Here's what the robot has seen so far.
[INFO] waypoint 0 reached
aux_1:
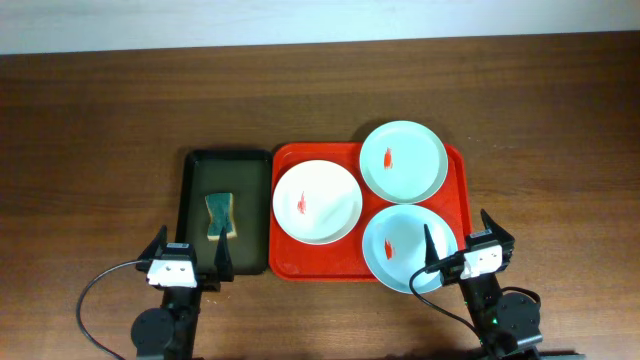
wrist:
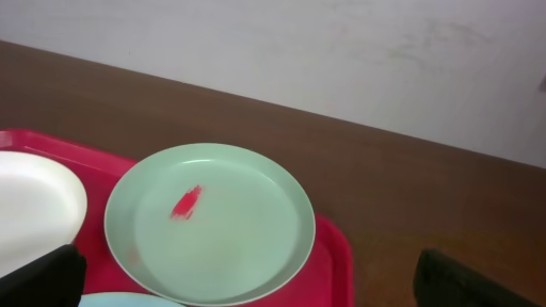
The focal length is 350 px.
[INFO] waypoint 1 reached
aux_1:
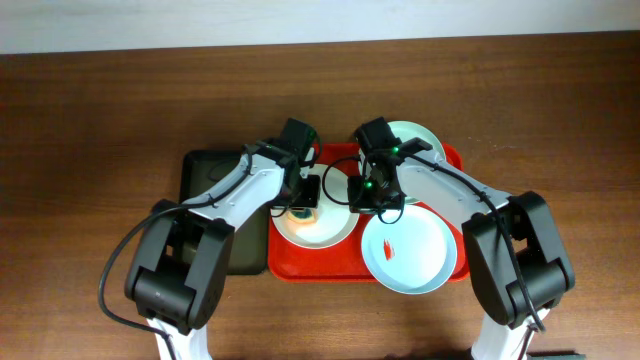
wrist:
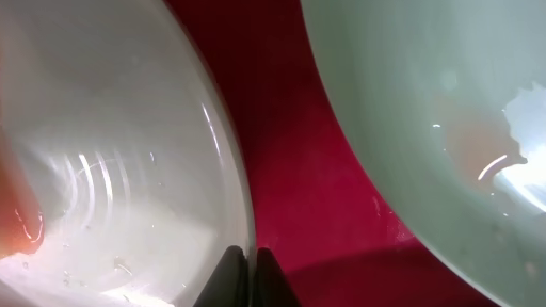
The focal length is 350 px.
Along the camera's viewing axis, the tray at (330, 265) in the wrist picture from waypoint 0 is 32.4 centimeters out.
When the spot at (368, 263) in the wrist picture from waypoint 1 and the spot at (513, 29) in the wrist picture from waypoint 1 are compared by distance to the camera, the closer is the spot at (513, 29) in the wrist picture from waypoint 1.
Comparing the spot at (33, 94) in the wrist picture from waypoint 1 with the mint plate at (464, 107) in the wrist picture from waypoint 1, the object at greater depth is the spot at (33, 94) in the wrist picture from waypoint 1.
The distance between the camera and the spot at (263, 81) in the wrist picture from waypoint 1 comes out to 9.0 centimeters.
